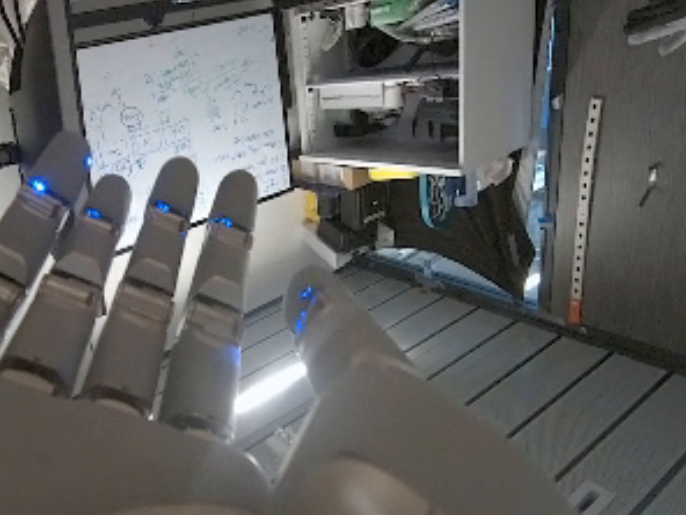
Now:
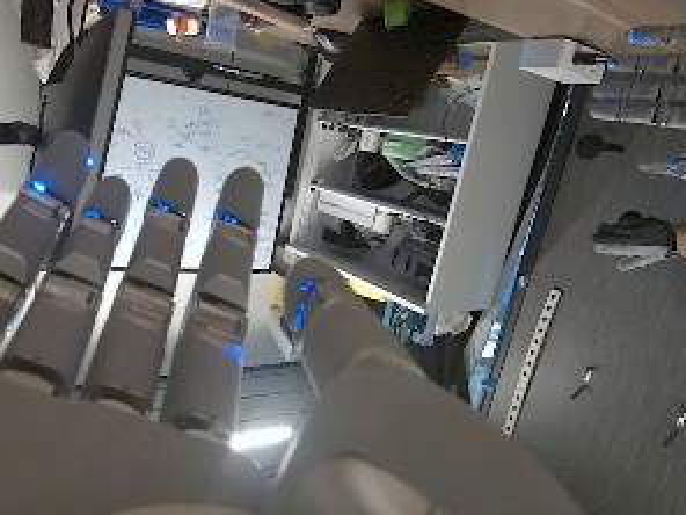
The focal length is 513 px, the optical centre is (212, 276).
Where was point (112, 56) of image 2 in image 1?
[57, 44]
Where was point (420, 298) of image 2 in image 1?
[452, 160]
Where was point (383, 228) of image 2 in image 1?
[394, 102]
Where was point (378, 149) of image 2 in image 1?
[367, 21]
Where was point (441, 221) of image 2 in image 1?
[453, 72]
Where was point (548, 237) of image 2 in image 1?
[573, 45]
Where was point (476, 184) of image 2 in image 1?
[480, 18]
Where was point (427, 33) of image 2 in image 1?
out of view
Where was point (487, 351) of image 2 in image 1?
[538, 184]
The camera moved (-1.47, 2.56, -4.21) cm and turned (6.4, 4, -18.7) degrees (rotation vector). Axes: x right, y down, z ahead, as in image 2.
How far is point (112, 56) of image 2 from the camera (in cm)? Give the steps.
Same point in image 1: (57, 44)
Lens distortion: small, but non-square pixels can throw off triangulation
Depth by eye ≈ 64.0 cm
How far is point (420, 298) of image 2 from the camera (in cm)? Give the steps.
Same point in image 1: (452, 160)
Lens distortion: small, but non-square pixels can throw off triangulation
Depth by eye ≈ 221.4 cm
